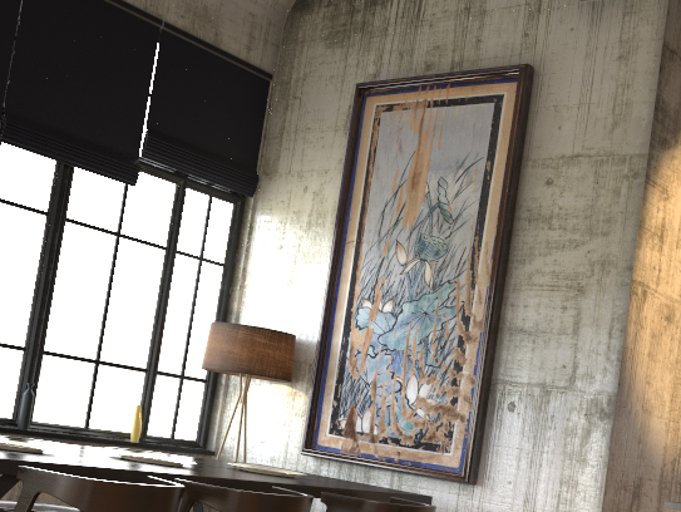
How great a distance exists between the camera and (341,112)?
9.59 meters

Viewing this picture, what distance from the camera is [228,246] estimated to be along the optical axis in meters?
9.90

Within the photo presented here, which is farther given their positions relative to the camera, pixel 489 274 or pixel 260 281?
pixel 260 281

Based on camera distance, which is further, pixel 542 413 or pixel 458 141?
pixel 458 141

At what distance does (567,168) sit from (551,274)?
0.77 metres

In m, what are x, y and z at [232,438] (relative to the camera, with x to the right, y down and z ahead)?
(-0.94, 1.59, 9.59)

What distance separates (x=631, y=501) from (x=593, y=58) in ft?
10.3

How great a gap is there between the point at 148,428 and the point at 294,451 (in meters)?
1.24

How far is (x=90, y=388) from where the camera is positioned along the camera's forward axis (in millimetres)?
8779

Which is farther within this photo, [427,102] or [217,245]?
[217,245]

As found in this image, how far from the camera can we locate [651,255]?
25.4 feet

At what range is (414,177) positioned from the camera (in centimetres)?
884

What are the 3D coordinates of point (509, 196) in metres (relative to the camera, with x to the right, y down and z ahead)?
(1.23, -0.43, 8.17)

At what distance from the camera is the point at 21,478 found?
4746 millimetres

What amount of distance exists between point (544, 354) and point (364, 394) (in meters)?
1.58

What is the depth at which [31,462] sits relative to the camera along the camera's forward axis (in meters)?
4.97

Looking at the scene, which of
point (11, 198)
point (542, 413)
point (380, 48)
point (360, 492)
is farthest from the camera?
point (380, 48)

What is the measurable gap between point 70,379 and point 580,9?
187 inches

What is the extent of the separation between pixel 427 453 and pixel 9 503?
302cm

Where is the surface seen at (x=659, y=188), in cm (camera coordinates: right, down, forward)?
(222, -46, 780)

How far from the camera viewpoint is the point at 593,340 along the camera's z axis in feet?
24.9

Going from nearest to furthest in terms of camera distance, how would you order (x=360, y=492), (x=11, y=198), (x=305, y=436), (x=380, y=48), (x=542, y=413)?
(x=360, y=492) → (x=542, y=413) → (x=11, y=198) → (x=305, y=436) → (x=380, y=48)

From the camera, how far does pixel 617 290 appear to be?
24.8ft
